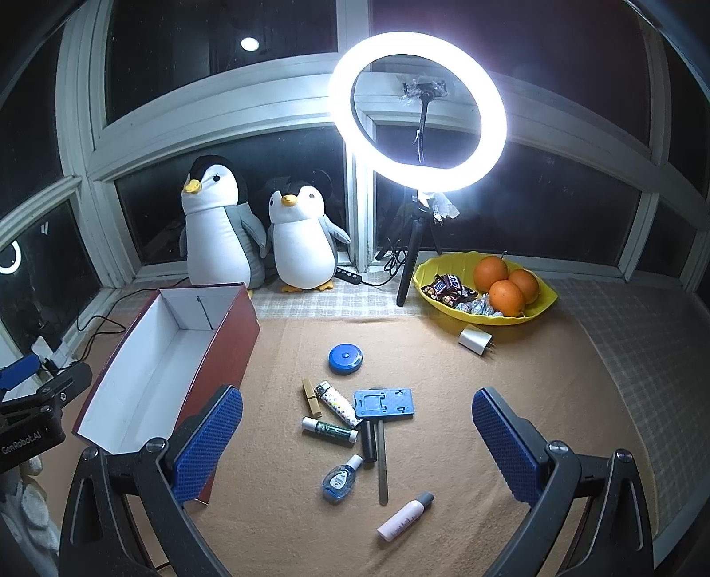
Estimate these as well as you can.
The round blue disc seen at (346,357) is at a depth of 40.2 cm.
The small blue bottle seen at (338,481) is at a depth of 25.5 cm.
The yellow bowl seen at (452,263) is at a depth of 55.4 cm.
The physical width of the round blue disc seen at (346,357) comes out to 5.0 cm.
